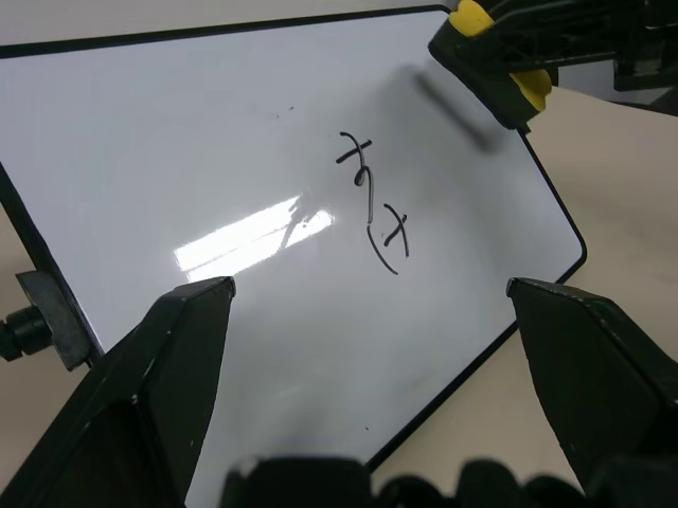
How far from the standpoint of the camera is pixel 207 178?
15.7cm

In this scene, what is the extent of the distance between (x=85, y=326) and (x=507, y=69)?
197 mm

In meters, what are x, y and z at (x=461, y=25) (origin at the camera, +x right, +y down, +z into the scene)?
(0.056, -0.106, 0.189)

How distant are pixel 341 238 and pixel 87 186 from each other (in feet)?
0.310

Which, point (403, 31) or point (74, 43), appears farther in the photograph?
point (403, 31)

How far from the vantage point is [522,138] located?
0.266 meters

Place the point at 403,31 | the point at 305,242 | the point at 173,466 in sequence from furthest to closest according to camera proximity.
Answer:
the point at 403,31 → the point at 305,242 → the point at 173,466

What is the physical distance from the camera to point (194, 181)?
154 mm

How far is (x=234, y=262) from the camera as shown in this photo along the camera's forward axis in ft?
0.500

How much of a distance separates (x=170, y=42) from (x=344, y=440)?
169mm

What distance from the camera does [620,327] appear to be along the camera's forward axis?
0.071 m

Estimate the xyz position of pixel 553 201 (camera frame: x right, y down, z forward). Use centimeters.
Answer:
(13.6, -3.6, 26.5)

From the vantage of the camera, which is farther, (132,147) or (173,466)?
(132,147)

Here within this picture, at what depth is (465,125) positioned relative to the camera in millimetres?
240

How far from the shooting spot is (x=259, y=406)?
142 mm

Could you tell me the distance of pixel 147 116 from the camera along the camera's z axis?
0.500 feet

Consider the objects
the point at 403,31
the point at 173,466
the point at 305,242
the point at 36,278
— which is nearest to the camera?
the point at 173,466

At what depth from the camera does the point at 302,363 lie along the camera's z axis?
0.154m

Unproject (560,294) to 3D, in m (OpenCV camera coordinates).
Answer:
(0.045, 0.007, 0.084)

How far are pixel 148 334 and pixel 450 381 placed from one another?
14.6 cm

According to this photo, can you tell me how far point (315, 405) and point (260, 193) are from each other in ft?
0.274

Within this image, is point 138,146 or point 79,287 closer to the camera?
point 79,287
